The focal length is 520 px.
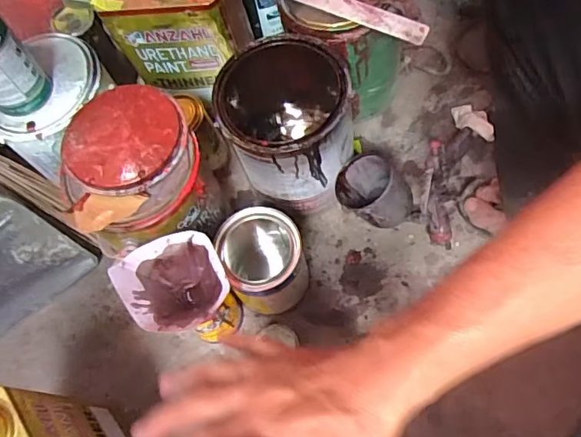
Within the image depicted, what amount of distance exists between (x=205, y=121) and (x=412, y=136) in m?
0.314

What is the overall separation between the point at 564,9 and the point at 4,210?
0.742m

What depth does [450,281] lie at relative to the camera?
320 mm

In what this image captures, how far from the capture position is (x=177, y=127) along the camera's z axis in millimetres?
577

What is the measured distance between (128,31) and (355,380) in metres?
0.528

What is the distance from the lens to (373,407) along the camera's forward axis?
30.8cm

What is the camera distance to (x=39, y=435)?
0.457 m

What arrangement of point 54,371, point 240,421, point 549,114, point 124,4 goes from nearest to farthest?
point 240,421, point 549,114, point 124,4, point 54,371

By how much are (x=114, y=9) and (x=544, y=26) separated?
476mm

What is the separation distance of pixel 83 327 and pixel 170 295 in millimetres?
197

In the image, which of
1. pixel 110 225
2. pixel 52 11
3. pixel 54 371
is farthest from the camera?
pixel 52 11

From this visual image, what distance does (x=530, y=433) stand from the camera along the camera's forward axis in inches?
24.56

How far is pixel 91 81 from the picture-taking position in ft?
2.076

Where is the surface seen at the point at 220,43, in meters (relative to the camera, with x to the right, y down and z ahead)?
(-0.090, -0.225, 0.673)

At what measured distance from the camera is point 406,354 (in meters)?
0.309

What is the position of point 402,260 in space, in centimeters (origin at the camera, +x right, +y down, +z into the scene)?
(15.6, 5.8, 72.8)

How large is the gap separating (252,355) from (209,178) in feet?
1.218

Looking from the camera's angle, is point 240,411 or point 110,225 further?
point 110,225

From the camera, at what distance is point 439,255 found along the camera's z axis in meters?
0.719

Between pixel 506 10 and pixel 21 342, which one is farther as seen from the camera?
pixel 21 342

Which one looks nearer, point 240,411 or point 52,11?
point 240,411

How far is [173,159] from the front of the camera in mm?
576

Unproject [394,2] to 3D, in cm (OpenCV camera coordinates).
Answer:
(12.8, -26.4, 64.0)
